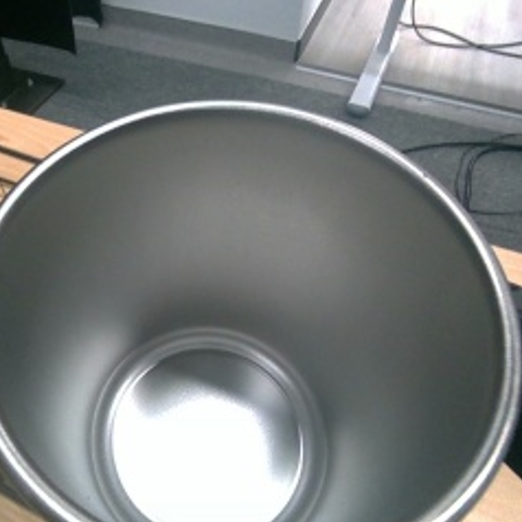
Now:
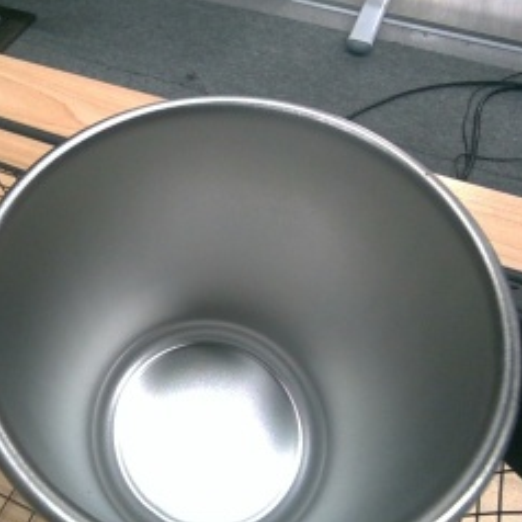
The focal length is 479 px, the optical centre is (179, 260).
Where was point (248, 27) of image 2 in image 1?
[257, 92]
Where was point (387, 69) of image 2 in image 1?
[384, 130]
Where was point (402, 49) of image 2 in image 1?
[398, 112]
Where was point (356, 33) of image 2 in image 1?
[355, 98]
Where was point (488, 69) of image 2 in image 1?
[478, 131]
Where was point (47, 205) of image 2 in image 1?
on the gripper
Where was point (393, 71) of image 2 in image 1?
[390, 132]
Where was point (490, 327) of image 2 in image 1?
on the gripper
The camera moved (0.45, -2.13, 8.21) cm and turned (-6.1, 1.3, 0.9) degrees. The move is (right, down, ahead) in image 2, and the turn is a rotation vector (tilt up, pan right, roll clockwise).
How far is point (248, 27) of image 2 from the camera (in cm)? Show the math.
Match in image 1: (257, 92)
Lens distortion: small
With the camera's turn undone = (257, 92) rotated by (6.1, -1.3, -0.9) degrees = (246, 32)
Disparity in y = 32 - 27 = 5 px, too small to triangulate
Depth by eye ≈ 141.7 cm
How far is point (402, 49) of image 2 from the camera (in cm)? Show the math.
Match in image 1: (398, 112)
Lens distortion: small
With the camera's turn undone = (398, 112) rotated by (6.1, -1.3, -0.9) degrees = (391, 52)
Disparity in x = 391 - 402 = -11 px
Pixels from centre = 391 - 179 = 212 px
Depth = (focal length · move right - pixels from centre · move ahead) / disparity = (479 · 0.45 - 212 · 8.21) / (-11) = (215.55 - 1740.52) / (-11) = -1524.97 / (-11) = 138.6 cm
